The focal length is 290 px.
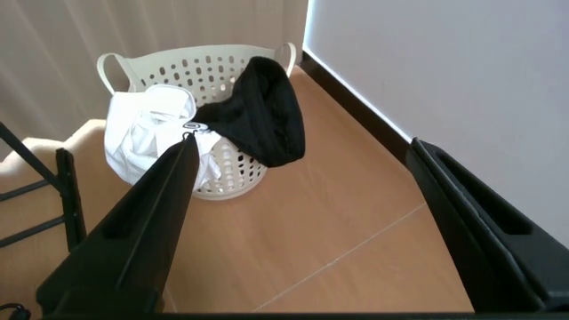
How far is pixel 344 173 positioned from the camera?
959mm

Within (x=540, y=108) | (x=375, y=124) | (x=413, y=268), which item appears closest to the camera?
(x=540, y=108)

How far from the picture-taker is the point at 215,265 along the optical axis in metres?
0.756

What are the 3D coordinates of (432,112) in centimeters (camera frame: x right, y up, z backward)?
(43.8, 14.1, -83.7)

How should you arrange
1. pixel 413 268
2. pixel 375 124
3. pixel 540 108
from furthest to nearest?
pixel 375 124 > pixel 413 268 > pixel 540 108

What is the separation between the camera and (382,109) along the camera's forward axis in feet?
3.299

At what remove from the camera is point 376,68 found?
3.148ft

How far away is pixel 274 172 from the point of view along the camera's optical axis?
3.113 ft

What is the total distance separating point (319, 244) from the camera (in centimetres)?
80.0

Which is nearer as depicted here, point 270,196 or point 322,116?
point 270,196

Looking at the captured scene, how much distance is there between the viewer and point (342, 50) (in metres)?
1.068

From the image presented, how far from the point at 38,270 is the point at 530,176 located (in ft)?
4.076

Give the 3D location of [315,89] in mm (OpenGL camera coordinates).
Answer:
(142, 309, -1252)

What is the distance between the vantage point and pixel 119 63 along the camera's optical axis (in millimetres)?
696

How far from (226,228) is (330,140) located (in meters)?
0.486

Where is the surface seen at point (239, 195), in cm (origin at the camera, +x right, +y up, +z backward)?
(-12.7, -10.2, -86.0)

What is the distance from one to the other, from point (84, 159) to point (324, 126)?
2.794 ft

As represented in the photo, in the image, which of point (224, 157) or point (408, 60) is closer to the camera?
point (224, 157)

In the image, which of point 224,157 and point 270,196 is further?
point 270,196

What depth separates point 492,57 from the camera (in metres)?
0.650

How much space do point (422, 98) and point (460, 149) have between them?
18.2 centimetres

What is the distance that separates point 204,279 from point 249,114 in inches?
17.29

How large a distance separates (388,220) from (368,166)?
0.206 metres
